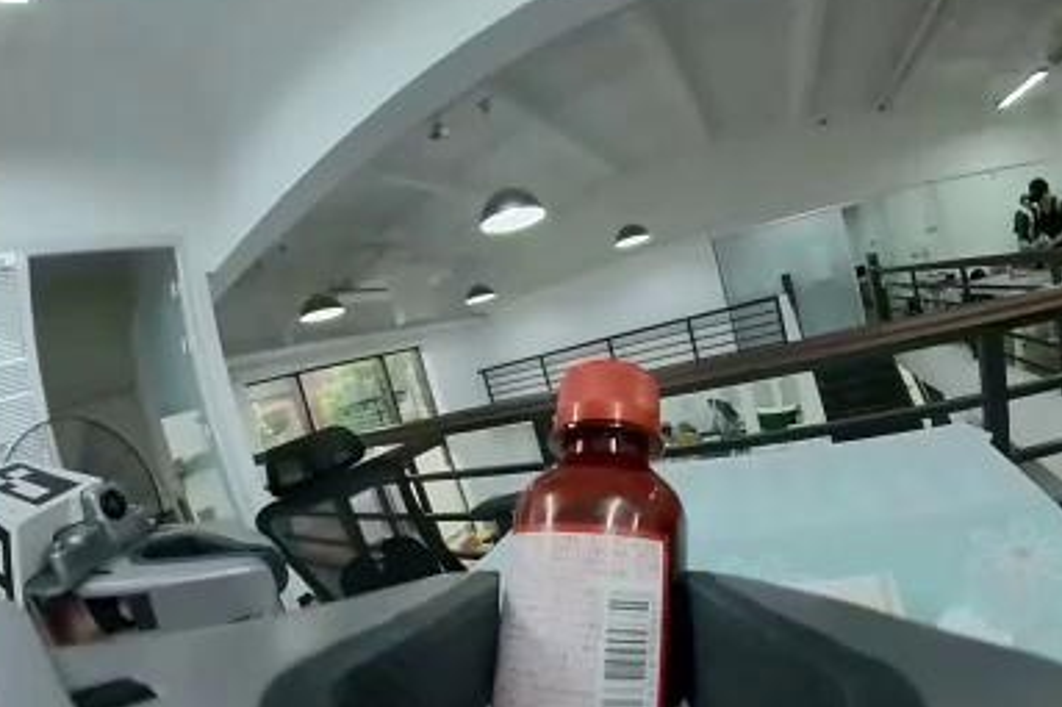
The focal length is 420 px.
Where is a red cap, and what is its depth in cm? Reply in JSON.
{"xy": [603, 389], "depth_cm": 10.5}
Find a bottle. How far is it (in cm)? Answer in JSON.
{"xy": [592, 578], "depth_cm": 8.0}
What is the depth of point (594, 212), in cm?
647.4
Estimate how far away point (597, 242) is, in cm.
652.1
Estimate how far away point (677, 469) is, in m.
1.019
